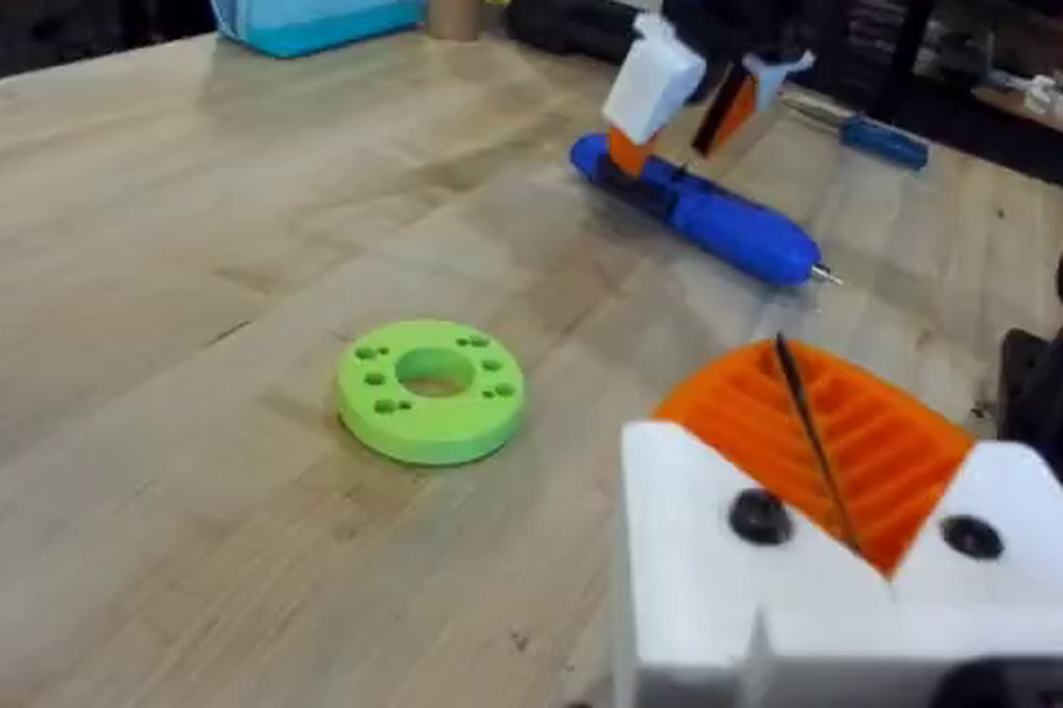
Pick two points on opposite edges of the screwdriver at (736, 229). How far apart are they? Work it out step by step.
Actual size: about 21.2 cm
Opposite edges: (572, 147), (840, 281)
Size in the image = sqrt((840 - 572)^2 + (281 - 147)^2) = 300 px
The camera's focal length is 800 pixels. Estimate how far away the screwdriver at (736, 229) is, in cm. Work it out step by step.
Depth = focal length * actual size / size in the image = 800 * 21.2 / 300 = 56.5 cm
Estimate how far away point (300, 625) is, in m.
0.286
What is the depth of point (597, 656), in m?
0.301
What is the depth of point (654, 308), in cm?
48.7
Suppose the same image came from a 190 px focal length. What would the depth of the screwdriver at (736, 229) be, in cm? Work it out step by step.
Depth = focal length * actual size / size in the image = 190 * 21.2 / 300 = 13.4 cm
